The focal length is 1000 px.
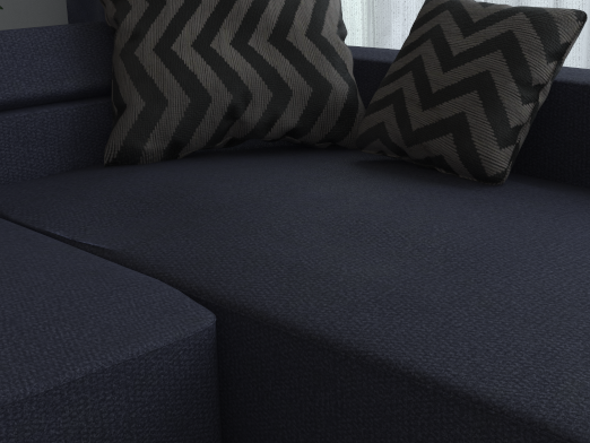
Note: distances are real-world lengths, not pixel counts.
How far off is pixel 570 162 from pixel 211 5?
848mm

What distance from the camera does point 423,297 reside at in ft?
4.39

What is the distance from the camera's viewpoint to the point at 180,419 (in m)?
1.37

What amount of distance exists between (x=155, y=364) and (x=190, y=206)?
1.67 ft

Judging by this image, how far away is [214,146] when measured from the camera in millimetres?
2194

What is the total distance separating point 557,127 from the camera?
193 cm

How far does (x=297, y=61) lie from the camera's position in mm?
2163

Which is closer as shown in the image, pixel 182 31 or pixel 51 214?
pixel 51 214

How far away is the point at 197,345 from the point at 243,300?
93mm

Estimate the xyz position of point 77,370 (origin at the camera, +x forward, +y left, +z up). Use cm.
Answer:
(125, 26, -17)

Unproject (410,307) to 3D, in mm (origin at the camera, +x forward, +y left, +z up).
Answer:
(1315, -152, -112)

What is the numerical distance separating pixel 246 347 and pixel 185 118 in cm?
83

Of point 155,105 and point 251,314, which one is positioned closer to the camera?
point 251,314

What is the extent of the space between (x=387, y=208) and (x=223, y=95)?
1.96 ft

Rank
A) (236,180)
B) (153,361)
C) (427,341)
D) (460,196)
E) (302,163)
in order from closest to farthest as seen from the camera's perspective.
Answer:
(427,341) → (153,361) → (460,196) → (236,180) → (302,163)

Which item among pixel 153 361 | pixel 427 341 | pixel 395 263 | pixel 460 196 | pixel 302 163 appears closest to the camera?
pixel 427 341

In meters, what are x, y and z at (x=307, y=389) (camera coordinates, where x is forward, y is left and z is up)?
(1.33, -0.02, -0.22)

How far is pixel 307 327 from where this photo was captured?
131 centimetres

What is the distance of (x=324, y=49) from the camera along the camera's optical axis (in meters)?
2.19

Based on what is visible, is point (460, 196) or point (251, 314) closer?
point (251, 314)

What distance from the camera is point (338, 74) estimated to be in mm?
2197

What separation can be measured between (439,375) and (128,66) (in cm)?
123

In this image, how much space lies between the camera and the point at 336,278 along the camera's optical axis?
4.66 ft
